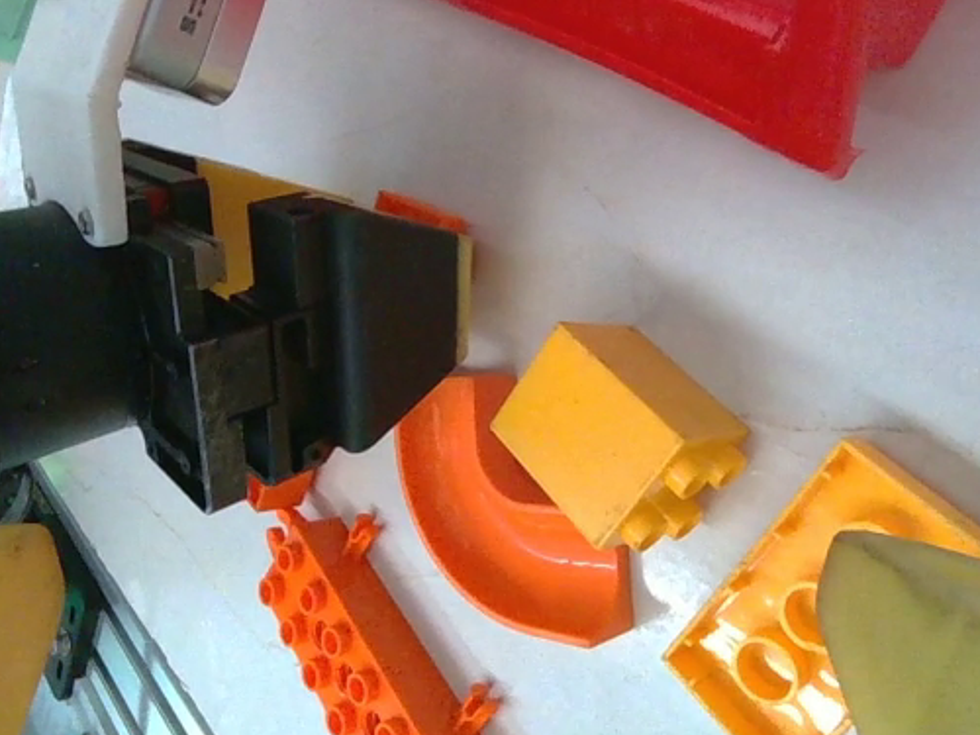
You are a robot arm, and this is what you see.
For a two-finger grasp, how wide is the yellow brick? (Unit: centimeters)
For the yellow brick, the width is 4.9 centimetres.
